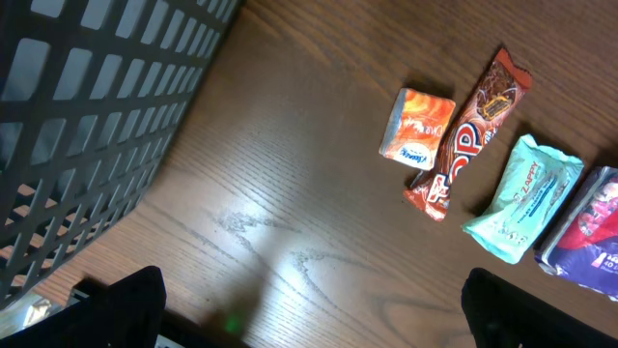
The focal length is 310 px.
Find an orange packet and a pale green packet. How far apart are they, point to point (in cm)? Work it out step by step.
Orange packet: at (421, 112), depth: about 30.9 cm
Pale green packet: at (542, 172), depth: about 30.8 cm
Gap in the image plane: about 13.4 cm
Depth gap = 30.9 - 30.8 = 0.1 cm
Straight-line distance = sqrt(gap in the image plane^2 + depth gap^2) = sqrt(13.4^2 + 0.1^2) = 13.4 cm
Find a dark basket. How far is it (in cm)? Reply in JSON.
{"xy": [106, 59], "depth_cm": 16.5}
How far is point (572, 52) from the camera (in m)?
0.315
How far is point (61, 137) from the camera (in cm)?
16.3
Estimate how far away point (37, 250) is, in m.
0.198
